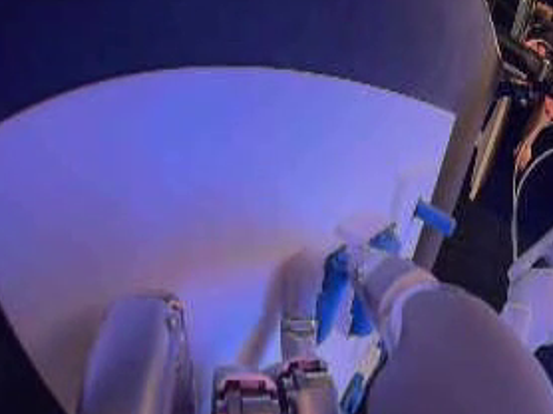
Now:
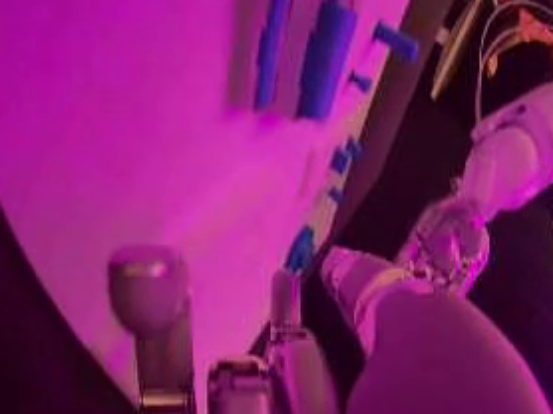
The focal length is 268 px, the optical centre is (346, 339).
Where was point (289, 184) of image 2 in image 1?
[343, 361]
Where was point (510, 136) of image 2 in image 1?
[544, 279]
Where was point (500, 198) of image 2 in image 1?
[539, 338]
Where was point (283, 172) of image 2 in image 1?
[337, 357]
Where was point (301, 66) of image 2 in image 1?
[351, 300]
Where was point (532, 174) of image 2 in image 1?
out of view
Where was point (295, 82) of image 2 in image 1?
[347, 313]
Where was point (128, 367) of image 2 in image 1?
out of view
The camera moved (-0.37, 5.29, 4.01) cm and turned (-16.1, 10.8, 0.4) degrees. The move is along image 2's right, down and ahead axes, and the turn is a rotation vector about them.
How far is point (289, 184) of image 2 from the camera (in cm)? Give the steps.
Same point in image 1: (343, 361)
Lens distortion: too large to triangulate
Depth ≈ 21.9 cm
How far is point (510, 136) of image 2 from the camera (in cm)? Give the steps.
Same point in image 1: (544, 279)
Lens distortion: too large to triangulate
Depth ≈ 26.4 cm
